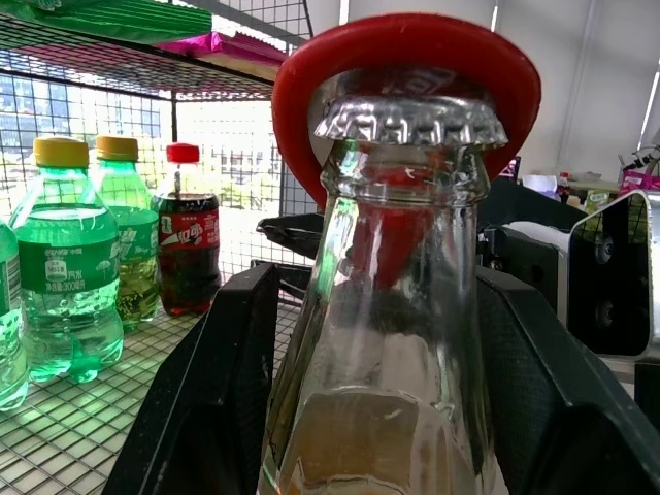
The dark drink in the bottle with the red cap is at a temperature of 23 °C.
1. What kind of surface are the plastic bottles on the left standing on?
A wire mesh shelf
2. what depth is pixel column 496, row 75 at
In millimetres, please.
~67 mm
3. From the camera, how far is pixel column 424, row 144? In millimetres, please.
~67 mm
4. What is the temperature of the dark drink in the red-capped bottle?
23 °C
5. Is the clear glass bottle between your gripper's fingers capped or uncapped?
Capped
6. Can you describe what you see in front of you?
A clear glass bottle with a silver crimped metal cap stands between my black gripper fingers, with a red ring-shaped object around its top. To the left, green plastic bottles and a dark drink bottle with a red cap stand on a wire mesh rack. Colorful packages lie on the shelf above them, and bright daylight comes through from behind.
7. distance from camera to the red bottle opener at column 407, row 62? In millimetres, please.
~65 mm
